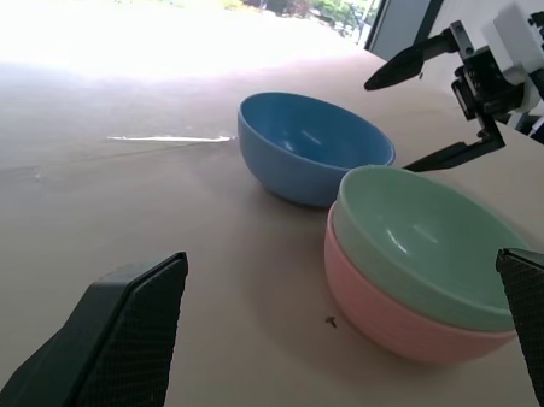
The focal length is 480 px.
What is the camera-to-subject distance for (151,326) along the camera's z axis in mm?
82

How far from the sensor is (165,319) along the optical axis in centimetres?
9.0

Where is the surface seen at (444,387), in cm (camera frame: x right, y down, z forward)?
(9.6, 10.3, 25.4)

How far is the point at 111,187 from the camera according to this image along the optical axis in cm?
34.6

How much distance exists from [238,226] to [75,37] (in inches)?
15.20

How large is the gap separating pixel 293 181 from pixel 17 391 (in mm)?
305

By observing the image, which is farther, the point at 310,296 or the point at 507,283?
the point at 310,296

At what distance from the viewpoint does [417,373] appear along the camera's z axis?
0.258 metres

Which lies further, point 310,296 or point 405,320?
point 310,296

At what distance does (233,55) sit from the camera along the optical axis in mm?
670

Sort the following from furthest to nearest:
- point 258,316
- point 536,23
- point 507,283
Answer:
point 536,23
point 258,316
point 507,283

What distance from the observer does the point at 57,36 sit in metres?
0.571

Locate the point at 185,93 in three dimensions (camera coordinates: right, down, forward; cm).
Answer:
(-9.2, -11.8, 51.8)

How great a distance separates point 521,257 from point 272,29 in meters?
0.828

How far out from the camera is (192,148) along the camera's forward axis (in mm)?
420

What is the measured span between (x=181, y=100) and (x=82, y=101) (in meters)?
0.097

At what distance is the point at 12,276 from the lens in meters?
0.255

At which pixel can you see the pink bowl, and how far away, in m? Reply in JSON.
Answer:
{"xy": [397, 313], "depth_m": 0.231}
